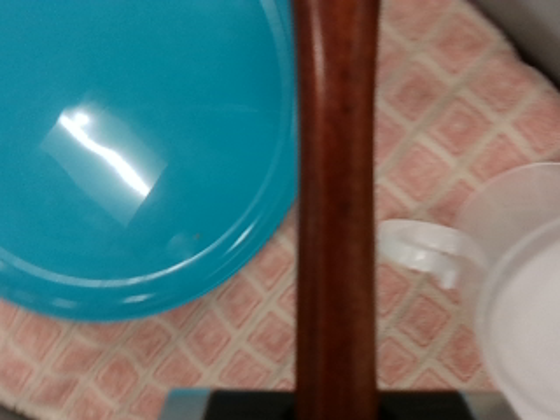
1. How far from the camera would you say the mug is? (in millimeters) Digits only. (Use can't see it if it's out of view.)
145
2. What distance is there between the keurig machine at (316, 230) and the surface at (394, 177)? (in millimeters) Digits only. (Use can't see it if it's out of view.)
can't see it
